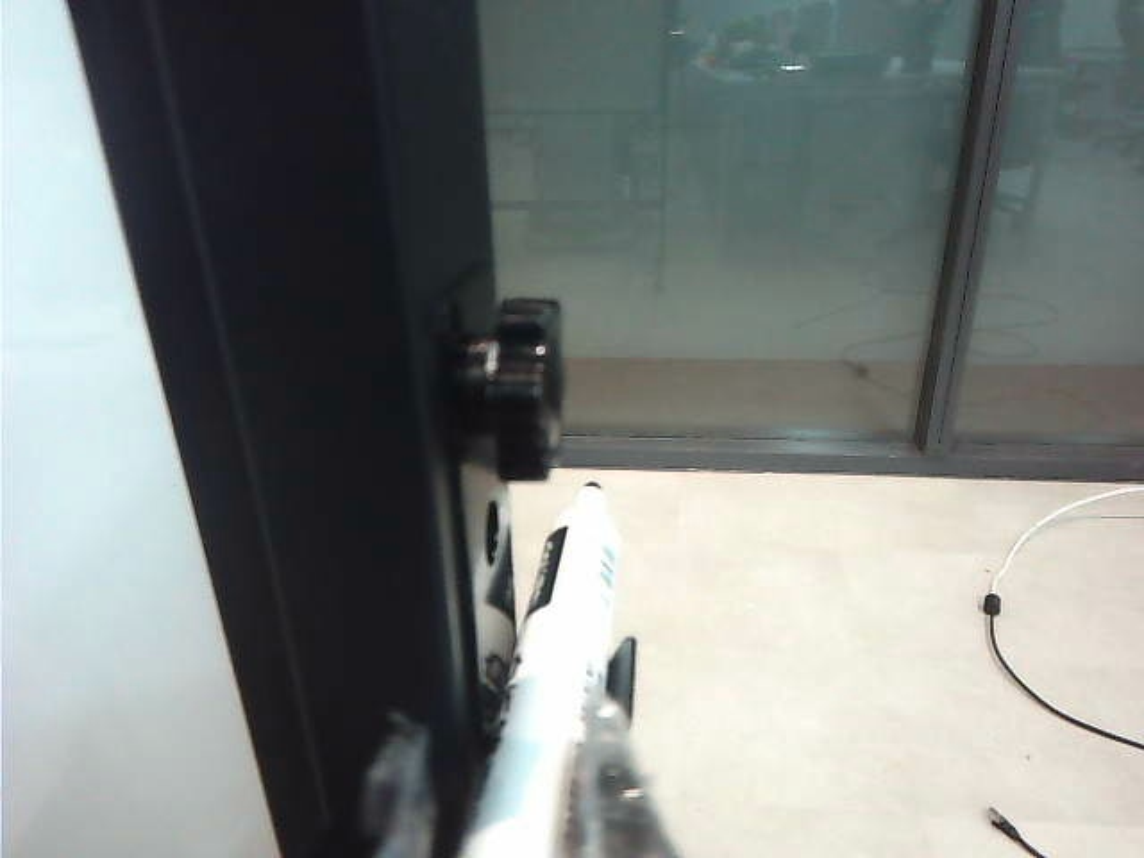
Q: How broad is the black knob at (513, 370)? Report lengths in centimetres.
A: I'd say 1.2 centimetres.
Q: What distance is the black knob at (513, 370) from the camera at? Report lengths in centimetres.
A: Maybe 9.3 centimetres.
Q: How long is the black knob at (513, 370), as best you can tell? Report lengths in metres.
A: close to 0.022 metres
